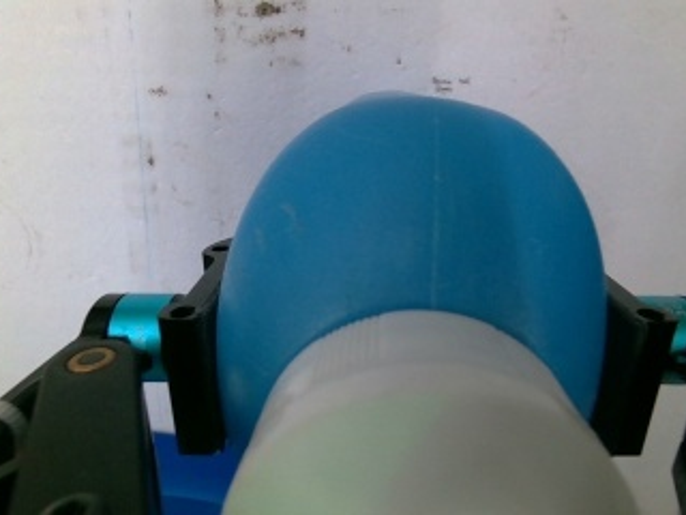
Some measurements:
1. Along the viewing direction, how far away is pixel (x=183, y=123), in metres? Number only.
0.212
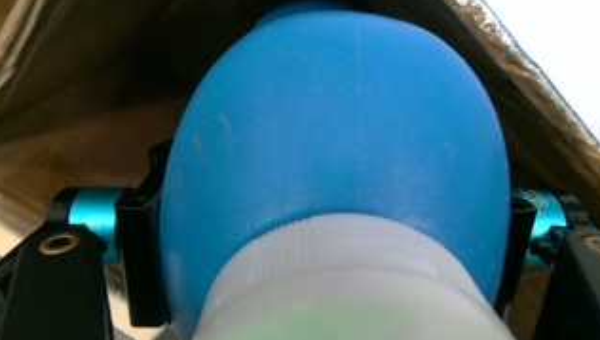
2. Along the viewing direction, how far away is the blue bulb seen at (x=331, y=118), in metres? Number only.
0.071
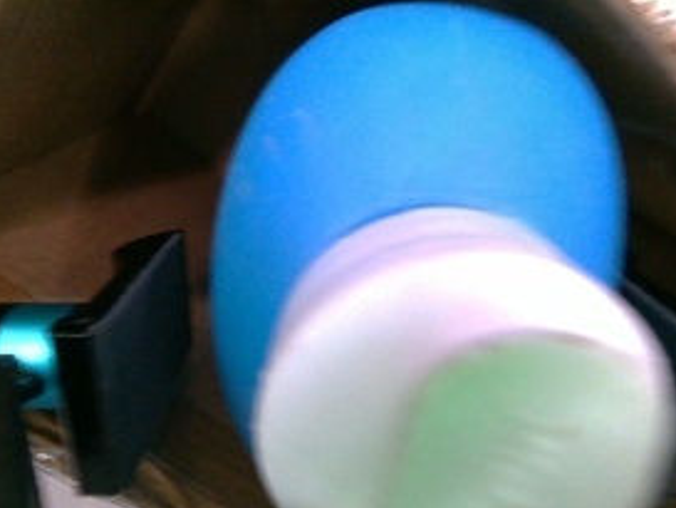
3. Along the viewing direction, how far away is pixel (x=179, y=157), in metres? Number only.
0.207
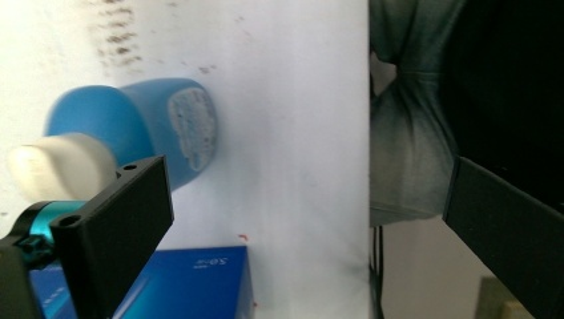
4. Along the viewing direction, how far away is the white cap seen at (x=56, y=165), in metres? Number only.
0.105
